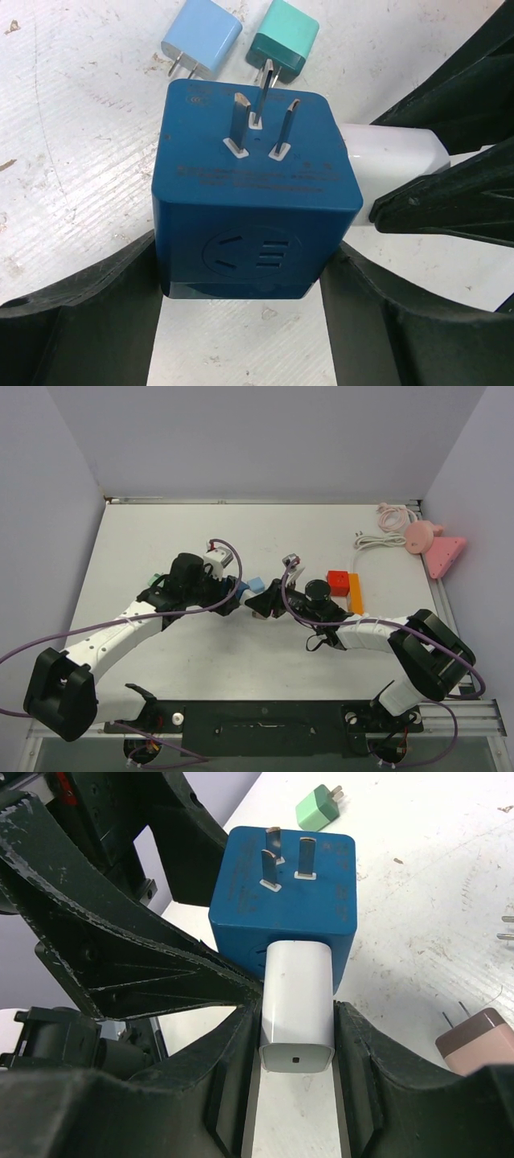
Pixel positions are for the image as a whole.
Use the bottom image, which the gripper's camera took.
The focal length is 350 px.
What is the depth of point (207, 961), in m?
0.151
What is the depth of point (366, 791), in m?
0.397
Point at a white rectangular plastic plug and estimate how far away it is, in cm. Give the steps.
Location: (296, 1001)
Endpoints: (296, 941), (296, 1073)
Apparent span = 1073 - 941 = 132 px
Actual span ≈ 5.1 cm
Distance from the camera = focal length × actual span / apparent span = 350 × 5.1 / 132 = 13.5 cm
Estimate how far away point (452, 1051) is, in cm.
20.5
